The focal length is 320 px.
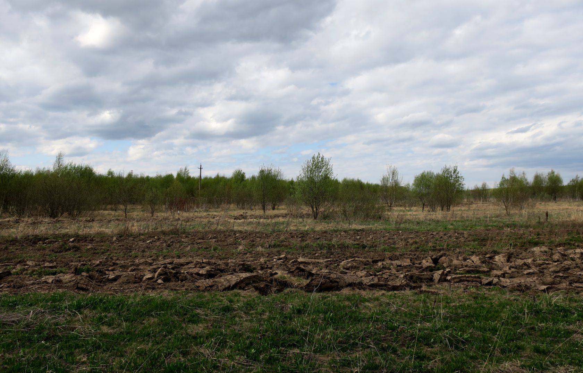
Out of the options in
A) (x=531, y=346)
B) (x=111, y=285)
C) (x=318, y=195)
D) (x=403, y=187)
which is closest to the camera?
(x=531, y=346)

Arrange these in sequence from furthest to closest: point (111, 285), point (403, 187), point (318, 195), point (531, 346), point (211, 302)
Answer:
point (403, 187) > point (318, 195) > point (111, 285) > point (211, 302) > point (531, 346)

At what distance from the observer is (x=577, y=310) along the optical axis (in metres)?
5.64

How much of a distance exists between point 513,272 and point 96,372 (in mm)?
9407

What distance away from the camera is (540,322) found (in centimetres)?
518

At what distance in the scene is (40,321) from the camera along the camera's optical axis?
15.9 ft

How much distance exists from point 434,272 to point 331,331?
4863mm

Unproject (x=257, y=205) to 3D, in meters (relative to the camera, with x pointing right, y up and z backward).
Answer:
(-4.24, -2.35, -40.31)

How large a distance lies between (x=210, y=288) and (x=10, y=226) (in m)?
17.7

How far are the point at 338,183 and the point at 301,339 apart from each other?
3175 centimetres

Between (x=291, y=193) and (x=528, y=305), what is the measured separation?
29.7 meters

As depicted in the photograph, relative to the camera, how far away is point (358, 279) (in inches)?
299

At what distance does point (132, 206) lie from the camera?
3881 cm

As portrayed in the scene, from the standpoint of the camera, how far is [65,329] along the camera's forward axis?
470 cm

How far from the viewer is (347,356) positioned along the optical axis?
162 inches

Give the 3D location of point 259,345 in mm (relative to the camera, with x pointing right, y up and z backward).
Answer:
(-436, -2163, -4367)

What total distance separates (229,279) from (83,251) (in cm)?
730

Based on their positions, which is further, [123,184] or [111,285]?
[123,184]

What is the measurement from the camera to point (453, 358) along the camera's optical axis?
4117 millimetres

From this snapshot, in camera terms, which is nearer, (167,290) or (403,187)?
(167,290)

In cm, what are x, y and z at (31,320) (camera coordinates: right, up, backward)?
(-387, -200, -479)

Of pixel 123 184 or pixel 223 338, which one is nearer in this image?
pixel 223 338

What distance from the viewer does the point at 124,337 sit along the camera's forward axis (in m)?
4.52
